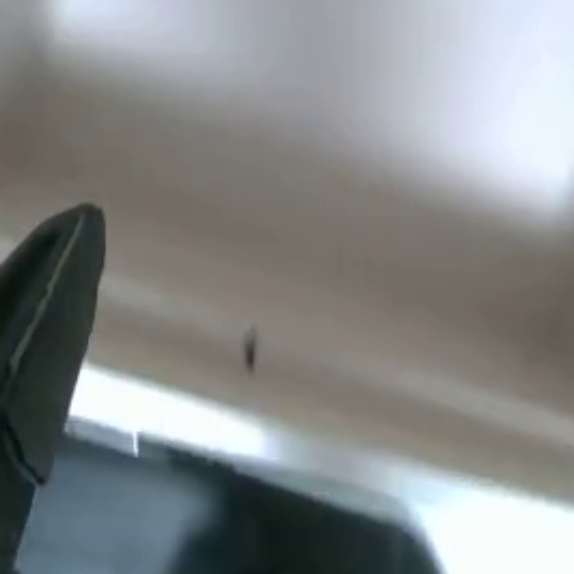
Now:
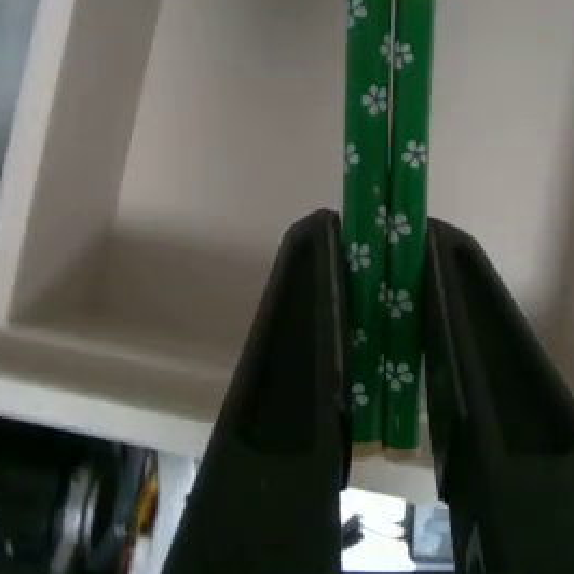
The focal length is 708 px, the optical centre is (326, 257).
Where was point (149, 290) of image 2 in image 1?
[86, 148]
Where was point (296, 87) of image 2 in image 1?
out of view
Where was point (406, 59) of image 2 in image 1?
moved
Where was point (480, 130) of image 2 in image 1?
out of view
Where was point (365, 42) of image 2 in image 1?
moved
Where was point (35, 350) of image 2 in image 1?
out of view
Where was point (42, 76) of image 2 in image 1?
out of view
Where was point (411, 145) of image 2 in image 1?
moved
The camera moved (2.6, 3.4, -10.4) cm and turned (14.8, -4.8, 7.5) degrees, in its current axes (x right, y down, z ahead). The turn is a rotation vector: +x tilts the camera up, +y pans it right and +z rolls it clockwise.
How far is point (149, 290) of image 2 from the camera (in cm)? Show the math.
Same point in image 1: (86, 148)
Lens distortion: small
Without the rotation = (86, 148) rotated by (-14.8, 4.8, -7.5) degrees = (151, 360)
Shift in y = 360 − 290 = 70 px
Pixels from centre = 360 − 257 = 103 px
Depth = (focal length × move down − pixels from centre × move ahead) ÷ shift = (708 × 3.4 − 103 × (-10.4)) ÷ 70 = (2407.2 − (-1071.2)) ÷ 70 = 3478.4 ÷ 70 = 49.7 cm
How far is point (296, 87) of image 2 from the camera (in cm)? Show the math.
Same point in image 1: out of view, so can't triangulate
Estimated depth ≈ 50.1 cm
